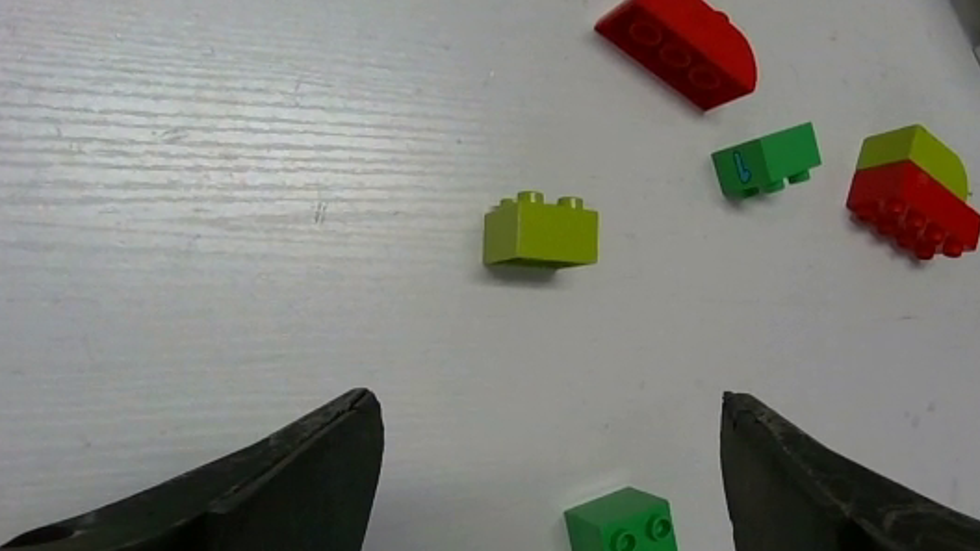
Which way would a fan aimed from the small green brick @ <767, 160> at the lime brick @ <542, 230> push the air, right or left as seen by the camera? Answer: left
With the camera turning rightward, would whatever is at the centre of the current view leave the shot earlier or later than the small green brick @ <767, 160>? Answer: earlier
Rotate this image 180 degrees: would the lime brick @ <542, 230> then appear lower than the red curved brick @ <680, 43>? Answer: no
